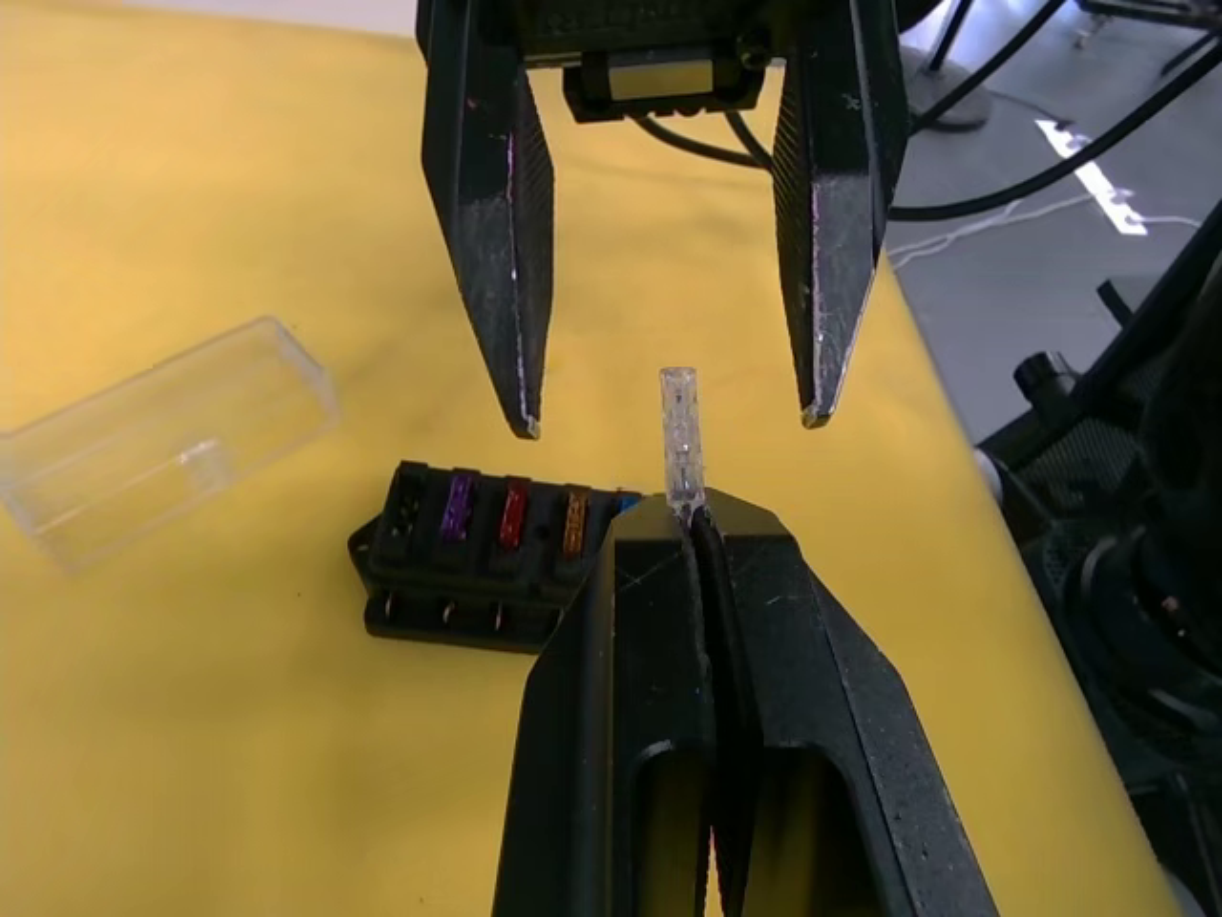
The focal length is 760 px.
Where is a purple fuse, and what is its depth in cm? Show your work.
Location: (455, 514)
Endpoints: (451, 542), (463, 474)
Size in the image = √((463 - 451)² + (542 - 474)²) = 69 px
Real size ≈ 1.9 cm
Depth = focal length · real size / size in the image = 760 · 1.9 / 69 = 20.9 cm
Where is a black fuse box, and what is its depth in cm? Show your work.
Location: (472, 558)
Endpoints: (477, 647), (499, 478)
Size in the image = √((499 - 477)² + (647 - 478)²) = 170 px
Real size ≈ 4.7 cm
Depth = focal length · real size / size in the image = 760 · 4.7 / 170 = 21.0 cm
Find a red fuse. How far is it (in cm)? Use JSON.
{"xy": [516, 501], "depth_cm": 20.7}
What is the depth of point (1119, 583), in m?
0.319
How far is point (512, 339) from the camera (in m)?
0.100
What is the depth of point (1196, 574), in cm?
28.0
